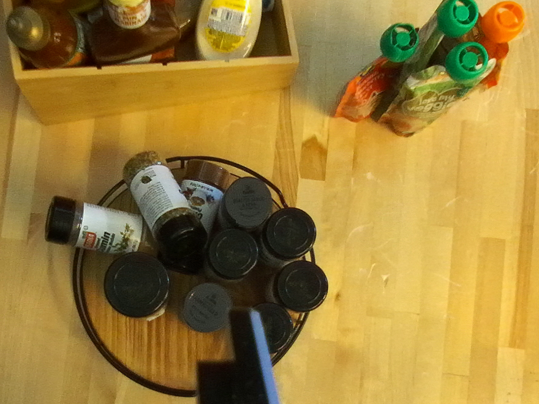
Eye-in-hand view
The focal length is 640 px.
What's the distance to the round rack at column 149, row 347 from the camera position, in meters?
0.663 m.
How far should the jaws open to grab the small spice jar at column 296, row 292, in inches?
1.8 in.
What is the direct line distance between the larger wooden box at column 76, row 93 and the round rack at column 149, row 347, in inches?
10.4 in.
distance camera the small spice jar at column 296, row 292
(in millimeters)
546 mm.
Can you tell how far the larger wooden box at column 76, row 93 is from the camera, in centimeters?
62.5 cm.
